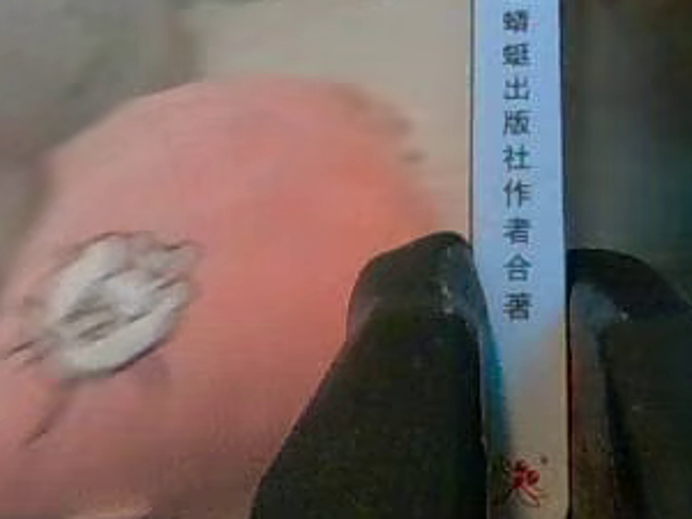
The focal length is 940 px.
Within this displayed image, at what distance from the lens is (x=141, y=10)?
100.8 cm

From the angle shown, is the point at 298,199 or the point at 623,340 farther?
the point at 298,199

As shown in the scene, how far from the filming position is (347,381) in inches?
2.91

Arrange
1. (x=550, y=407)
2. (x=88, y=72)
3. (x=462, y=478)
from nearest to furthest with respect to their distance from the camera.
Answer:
(x=462, y=478), (x=550, y=407), (x=88, y=72)

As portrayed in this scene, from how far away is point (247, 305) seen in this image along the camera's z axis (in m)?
0.413

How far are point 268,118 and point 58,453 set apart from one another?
24.4cm

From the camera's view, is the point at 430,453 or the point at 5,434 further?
the point at 5,434

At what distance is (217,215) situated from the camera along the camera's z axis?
0.461 meters

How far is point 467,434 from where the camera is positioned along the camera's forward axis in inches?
2.67

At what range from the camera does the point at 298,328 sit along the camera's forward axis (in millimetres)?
405

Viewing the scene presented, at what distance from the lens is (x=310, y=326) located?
406mm

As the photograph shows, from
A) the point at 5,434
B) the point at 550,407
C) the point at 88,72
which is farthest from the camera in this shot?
the point at 88,72

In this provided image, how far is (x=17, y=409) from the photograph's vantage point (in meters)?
0.399

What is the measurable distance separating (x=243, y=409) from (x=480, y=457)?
1.085ft

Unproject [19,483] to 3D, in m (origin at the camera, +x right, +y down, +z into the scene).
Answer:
(-0.126, 0.086, 0.387)

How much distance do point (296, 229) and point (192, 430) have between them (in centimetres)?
10.9

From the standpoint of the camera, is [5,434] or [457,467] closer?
[457,467]

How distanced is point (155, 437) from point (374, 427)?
1.097 ft

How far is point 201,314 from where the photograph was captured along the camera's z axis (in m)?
0.411

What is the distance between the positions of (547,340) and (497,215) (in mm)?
13

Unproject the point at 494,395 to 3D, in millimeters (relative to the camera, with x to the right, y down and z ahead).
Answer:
(14, 13, 88)

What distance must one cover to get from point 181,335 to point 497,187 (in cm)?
32.7

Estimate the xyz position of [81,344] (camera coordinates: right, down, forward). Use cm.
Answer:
(-11.0, 3.5, 41.1)
